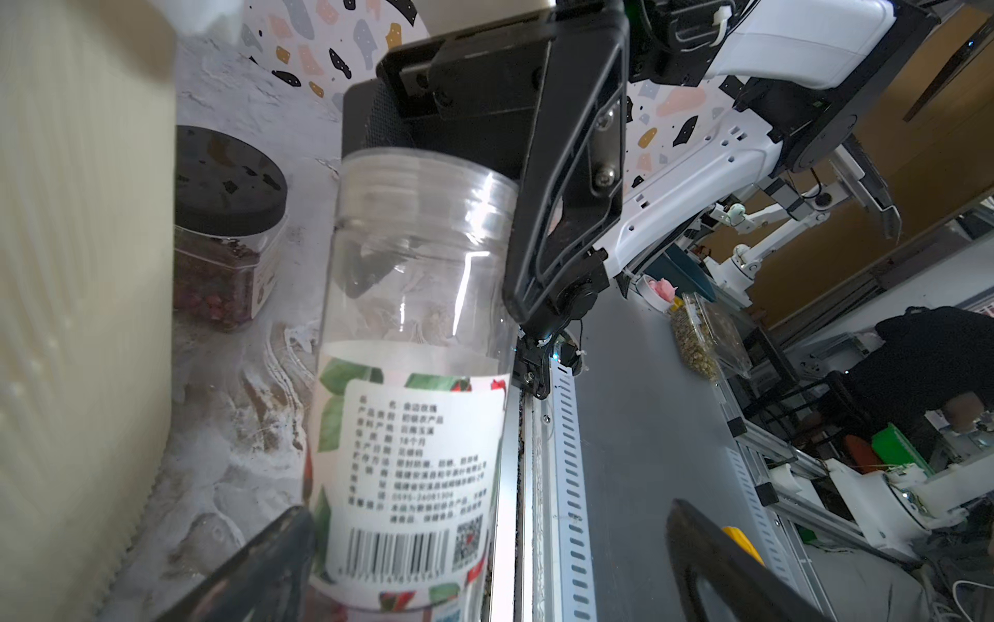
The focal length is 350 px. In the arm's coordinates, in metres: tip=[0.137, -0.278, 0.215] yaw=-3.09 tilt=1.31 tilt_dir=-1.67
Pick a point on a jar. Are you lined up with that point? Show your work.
Jar: at (229, 182)
Going straight down, the gripper lands at: (485, 525)
Error right in the picture: about -0.154 m
Error up in the picture: about 0.195 m
Picture right, in the arm's axes = (cos(yaw), sin(yaw)) = (cos(-3.09), sin(-3.09)) = (-0.999, -0.052)
Picture up, in the arm's axes = (-sin(yaw), cos(yaw)) = (0.052, -0.999)
Move = error right * picture right + error up * picture up = -0.154 * (-0.999, -0.052) + 0.195 * (0.052, -0.999) = (0.164, -0.187) m
Goal = tip + move = (0.137, -0.278) + (0.164, -0.187) = (0.301, -0.465) m
Distance to move = sqrt(0.164^2 + (-0.187)^2) = 0.249 m
Lined up (within 0.02 m)? 0.249 >= 0.02, so no
